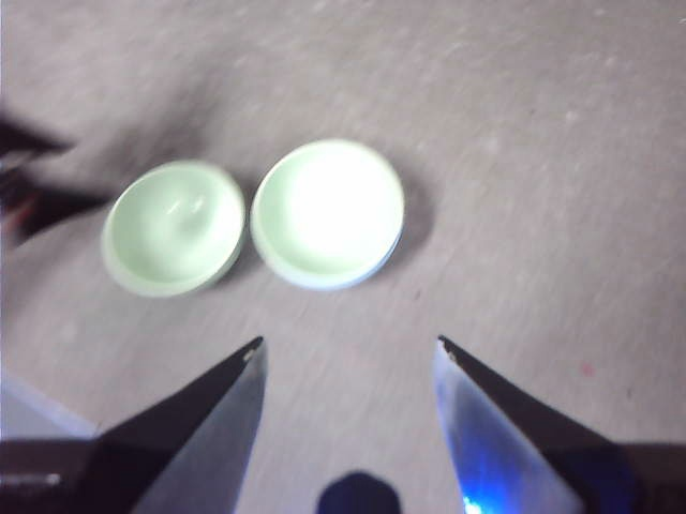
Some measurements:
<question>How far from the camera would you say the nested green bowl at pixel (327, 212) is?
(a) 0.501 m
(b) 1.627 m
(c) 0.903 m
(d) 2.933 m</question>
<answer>a</answer>
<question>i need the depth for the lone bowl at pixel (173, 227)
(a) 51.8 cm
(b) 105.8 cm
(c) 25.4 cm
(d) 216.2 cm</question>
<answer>a</answer>
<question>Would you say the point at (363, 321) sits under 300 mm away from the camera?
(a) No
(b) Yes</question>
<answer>a</answer>
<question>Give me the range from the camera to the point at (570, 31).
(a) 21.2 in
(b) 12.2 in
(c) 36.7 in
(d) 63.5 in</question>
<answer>a</answer>
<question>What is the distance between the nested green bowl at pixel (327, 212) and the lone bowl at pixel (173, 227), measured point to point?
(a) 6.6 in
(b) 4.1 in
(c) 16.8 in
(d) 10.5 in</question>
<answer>a</answer>
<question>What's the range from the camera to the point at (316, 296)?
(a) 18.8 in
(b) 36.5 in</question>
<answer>a</answer>
